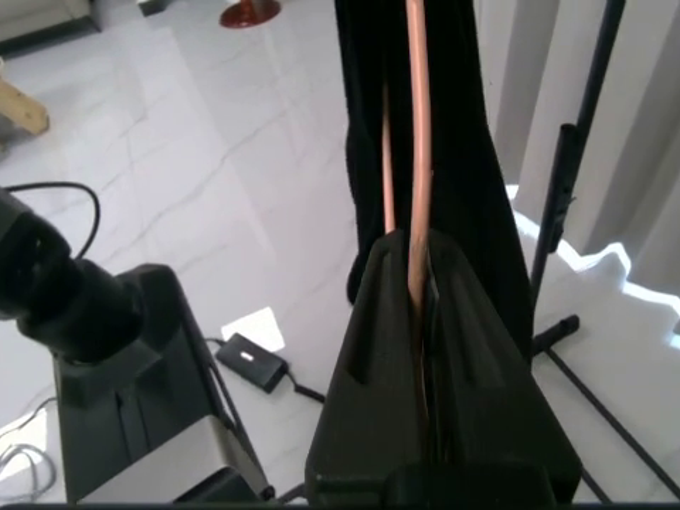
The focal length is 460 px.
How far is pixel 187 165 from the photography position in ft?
6.610

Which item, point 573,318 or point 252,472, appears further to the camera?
point 573,318

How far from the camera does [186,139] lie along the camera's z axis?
2.139 m

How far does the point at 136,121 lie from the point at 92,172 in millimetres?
358

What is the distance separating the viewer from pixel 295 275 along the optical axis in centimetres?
150.8

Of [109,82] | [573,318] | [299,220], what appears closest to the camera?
[573,318]

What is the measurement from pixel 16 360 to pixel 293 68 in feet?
5.491

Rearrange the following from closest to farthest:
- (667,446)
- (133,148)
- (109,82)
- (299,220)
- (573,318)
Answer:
1. (667,446)
2. (573,318)
3. (299,220)
4. (133,148)
5. (109,82)

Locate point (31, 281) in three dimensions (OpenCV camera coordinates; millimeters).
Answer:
(-249, 21, 386)

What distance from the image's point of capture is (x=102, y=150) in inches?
89.04

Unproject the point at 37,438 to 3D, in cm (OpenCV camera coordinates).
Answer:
(-81.8, 49.9, 128.9)

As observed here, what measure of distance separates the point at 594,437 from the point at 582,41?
3.220 feet

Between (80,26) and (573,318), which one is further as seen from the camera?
(80,26)

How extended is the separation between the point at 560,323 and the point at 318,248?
30.94 inches

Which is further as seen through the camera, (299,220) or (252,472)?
(299,220)

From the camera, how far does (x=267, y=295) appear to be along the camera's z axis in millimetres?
1488

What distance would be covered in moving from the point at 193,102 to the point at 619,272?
79.78 inches

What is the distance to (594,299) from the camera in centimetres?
126.7

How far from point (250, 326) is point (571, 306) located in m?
0.956

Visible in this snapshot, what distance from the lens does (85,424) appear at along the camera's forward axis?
430mm

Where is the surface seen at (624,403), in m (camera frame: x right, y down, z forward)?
(0.709, 0.370, 1.085)

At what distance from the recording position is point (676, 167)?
1033 mm

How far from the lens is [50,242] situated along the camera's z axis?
15.60 inches
